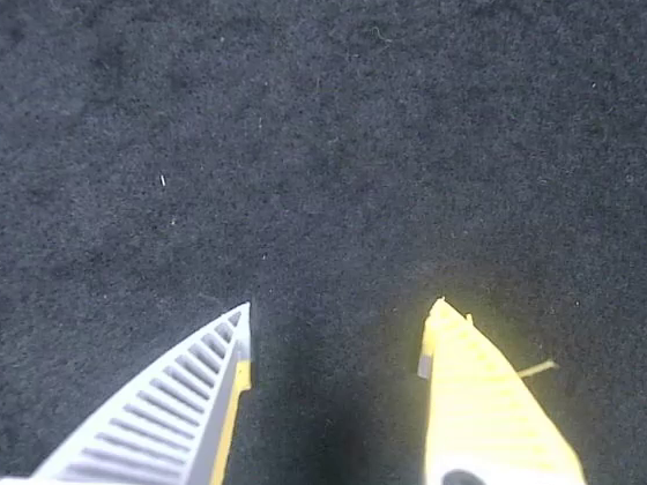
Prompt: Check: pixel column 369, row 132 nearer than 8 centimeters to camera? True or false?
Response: False.

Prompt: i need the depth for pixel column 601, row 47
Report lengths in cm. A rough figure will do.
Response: Looks like 19 centimeters.

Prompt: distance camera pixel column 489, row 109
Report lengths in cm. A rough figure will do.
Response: 18 centimeters.

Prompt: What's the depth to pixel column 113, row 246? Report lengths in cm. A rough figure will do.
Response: 15 centimeters.

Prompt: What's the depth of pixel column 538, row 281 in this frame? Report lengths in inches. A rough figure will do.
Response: Roughly 7 inches.

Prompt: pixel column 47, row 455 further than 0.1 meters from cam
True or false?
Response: True.

